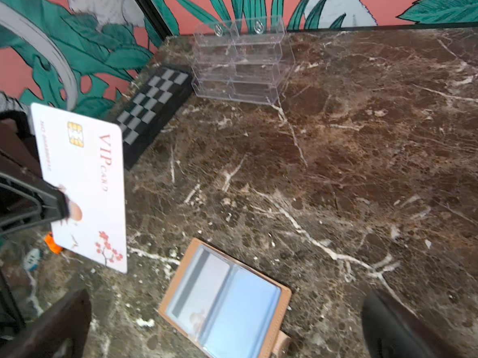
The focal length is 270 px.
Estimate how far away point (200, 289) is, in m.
0.364
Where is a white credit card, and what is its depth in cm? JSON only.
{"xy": [86, 174], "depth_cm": 14.3}
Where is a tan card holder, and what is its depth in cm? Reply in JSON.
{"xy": [274, 331], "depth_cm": 30.3}
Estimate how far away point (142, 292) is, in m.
0.410
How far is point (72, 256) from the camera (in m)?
0.518
